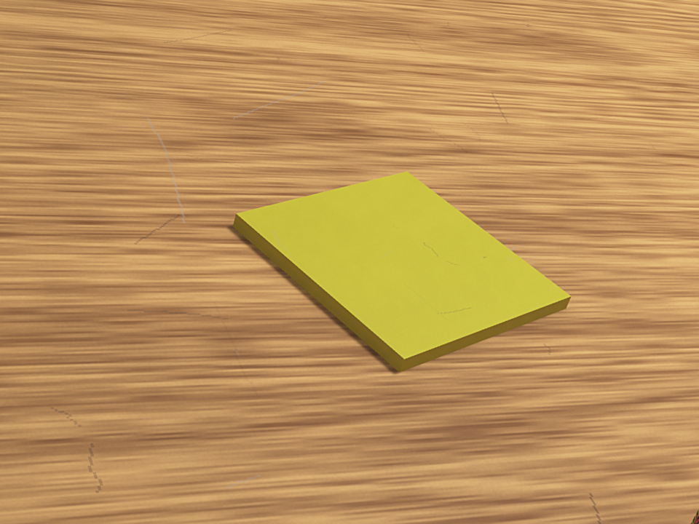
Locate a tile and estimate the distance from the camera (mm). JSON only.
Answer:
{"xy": [401, 267], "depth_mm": 389}

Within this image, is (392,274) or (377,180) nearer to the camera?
(392,274)

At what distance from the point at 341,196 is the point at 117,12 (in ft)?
0.414

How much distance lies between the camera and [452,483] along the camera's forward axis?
1.069 feet

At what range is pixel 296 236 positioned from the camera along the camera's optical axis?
38.8 cm

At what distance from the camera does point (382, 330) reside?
0.362m

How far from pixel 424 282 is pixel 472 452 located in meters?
0.064

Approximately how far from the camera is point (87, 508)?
0.949ft

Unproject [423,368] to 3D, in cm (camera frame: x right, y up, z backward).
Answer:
(1.9, -2.7, -36.0)

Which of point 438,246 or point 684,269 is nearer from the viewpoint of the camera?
point 438,246

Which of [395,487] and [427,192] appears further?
[427,192]

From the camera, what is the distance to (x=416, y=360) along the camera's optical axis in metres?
0.358

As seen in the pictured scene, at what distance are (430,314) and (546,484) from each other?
0.198 feet

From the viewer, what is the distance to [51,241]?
36.4cm

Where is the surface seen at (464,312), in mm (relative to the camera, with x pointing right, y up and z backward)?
(31, -14, -379)

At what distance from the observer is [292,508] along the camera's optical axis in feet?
1.001

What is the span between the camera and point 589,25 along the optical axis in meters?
0.594

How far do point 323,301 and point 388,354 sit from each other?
25 millimetres
